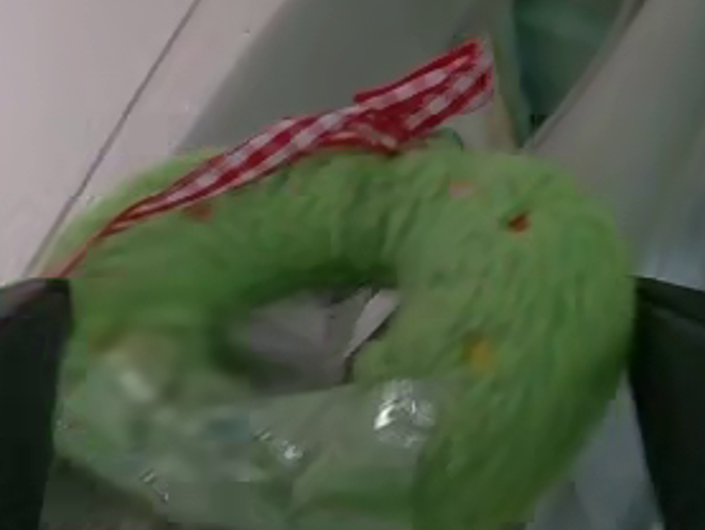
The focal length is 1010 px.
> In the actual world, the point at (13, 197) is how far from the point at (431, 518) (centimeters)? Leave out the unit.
33.5
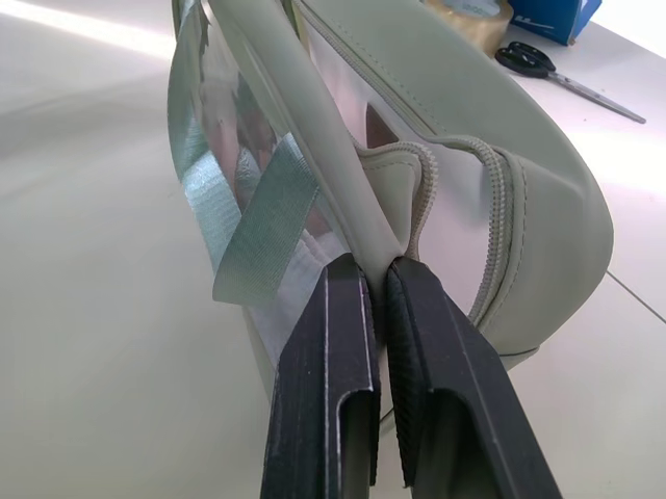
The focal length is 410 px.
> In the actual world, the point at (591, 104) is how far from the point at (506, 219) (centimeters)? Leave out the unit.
45.8
